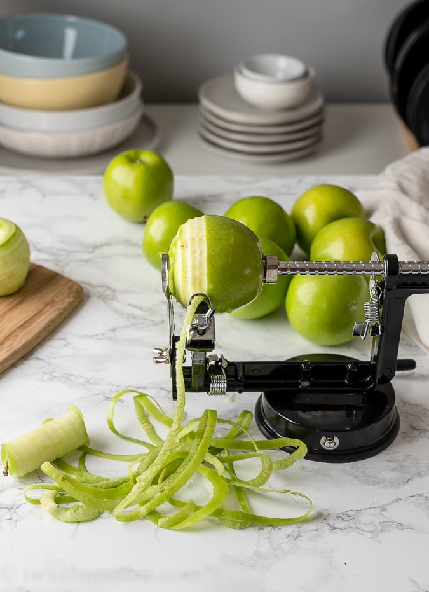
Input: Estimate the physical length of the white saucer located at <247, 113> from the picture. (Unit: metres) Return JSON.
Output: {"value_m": 0.160}
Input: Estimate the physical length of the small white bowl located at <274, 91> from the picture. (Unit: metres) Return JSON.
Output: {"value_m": 0.099}
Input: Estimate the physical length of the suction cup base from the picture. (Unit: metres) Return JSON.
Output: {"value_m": 0.106}
